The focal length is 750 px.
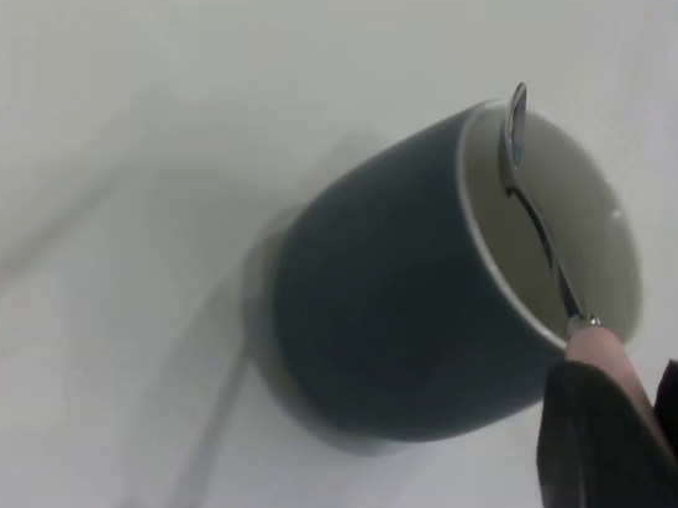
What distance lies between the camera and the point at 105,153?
9.53 inches

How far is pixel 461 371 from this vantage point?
0.207 m

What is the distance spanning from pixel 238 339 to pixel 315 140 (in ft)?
0.322

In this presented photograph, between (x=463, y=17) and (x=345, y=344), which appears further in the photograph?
(x=463, y=17)

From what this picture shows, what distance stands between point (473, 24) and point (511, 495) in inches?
10.19

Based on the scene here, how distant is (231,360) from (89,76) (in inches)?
4.13

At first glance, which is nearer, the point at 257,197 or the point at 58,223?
the point at 58,223

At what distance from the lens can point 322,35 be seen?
337mm

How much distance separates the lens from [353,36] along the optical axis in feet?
1.150

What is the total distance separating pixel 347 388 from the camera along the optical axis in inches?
9.24

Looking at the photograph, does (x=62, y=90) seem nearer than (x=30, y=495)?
No

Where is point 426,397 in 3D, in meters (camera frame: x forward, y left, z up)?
(0.220, -0.025, -0.042)

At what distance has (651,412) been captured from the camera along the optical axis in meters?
0.112

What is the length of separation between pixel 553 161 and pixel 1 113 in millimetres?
168

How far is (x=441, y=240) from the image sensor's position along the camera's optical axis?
195 mm

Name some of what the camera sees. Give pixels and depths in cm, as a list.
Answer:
- grey cup (401, 300): 20.7 cm
- pink spoon (539, 229): 23.8 cm

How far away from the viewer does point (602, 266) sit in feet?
0.761

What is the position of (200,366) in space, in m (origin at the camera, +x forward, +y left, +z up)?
(0.233, 0.042, -0.035)
